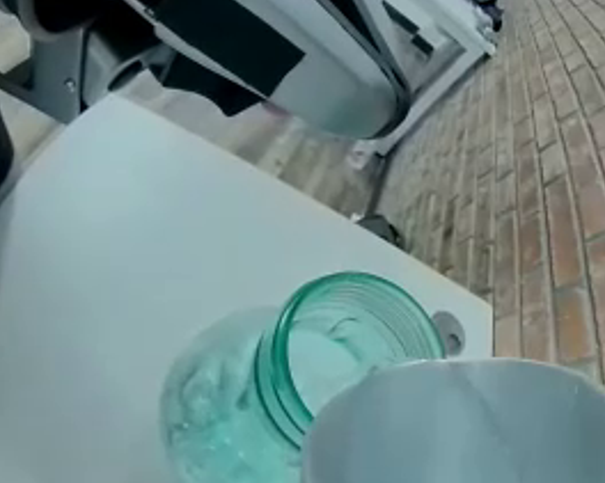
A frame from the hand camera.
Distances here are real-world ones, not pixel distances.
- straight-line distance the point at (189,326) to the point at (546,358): 39 centimetres
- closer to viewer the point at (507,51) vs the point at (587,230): the point at (587,230)
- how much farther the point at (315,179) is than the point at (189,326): 122 centimetres
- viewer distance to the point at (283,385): 10 centimetres
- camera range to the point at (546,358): 33 centimetres
